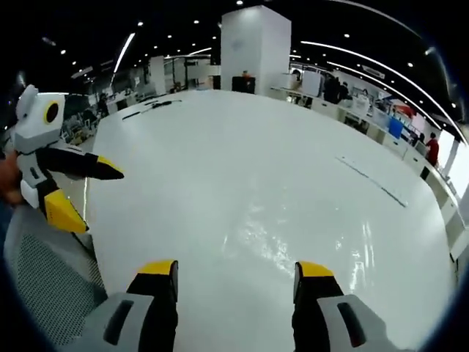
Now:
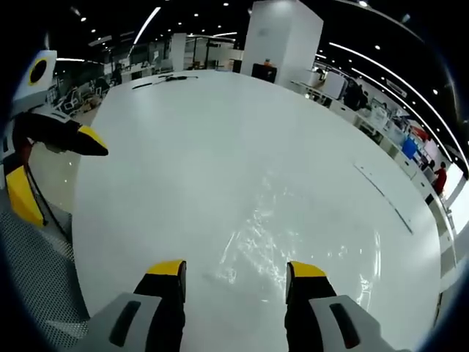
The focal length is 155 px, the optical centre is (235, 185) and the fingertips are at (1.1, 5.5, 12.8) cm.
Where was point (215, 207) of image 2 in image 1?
[214, 216]
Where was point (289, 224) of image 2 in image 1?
[281, 223]
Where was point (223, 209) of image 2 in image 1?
[222, 216]
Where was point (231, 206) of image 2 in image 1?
[228, 213]
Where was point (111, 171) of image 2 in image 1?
[121, 195]
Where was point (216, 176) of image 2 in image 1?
[211, 188]
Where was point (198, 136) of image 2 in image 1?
[191, 154]
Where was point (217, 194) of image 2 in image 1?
[214, 204]
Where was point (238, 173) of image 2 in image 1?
[230, 183]
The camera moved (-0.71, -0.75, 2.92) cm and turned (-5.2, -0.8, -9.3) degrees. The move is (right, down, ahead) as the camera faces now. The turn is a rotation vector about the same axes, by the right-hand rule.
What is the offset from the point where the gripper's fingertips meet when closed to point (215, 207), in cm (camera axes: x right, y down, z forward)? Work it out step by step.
In image 1: (214, 216)
Lens distortion: small
Without the rotation = (214, 216) rotated by (5.2, 0.8, 9.3) degrees = (213, 198)
Shift in y = 198 - 207 = -9 px, too small to triangulate
Depth ≈ 18.5 cm
Right of the camera = (x - centre x) * depth / focal length = (215 - 235) * 18.5 / 155 = -2.4 cm
Down from the camera = (y - centre y) * depth / focal length = (207 - 185) * 18.5 / 155 = 2.6 cm
Offset = (right, down, depth) - fingertips = (-2.4, 2.6, 18.5) - (1.1, 5.5, 12.8) = (-3.5, -2.9, 5.7) cm
If I closed now, would that point be between the fingertips? no
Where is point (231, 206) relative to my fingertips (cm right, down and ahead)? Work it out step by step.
In image 1: (228, 213)
Lens distortion: small
Without the rotation = (228, 213) rotated by (5.2, 0.8, 9.3) degrees = (227, 197)
Shift in y = 197 - 206 = -9 px, too small to triangulate
Depth ≈ 19.1 cm
Right of the camera = (x - centre x) * depth / focal length = (231 - 235) * 19.1 / 155 = -0.5 cm
Down from the camera = (y - centre y) * depth / focal length = (206 - 185) * 19.1 / 155 = 2.6 cm
Offset = (right, down, depth) - fingertips = (-0.5, 2.6, 19.1) - (1.1, 5.5, 12.8) = (-1.6, -2.9, 6.3) cm
If I closed now, would that point be between the fingertips? no
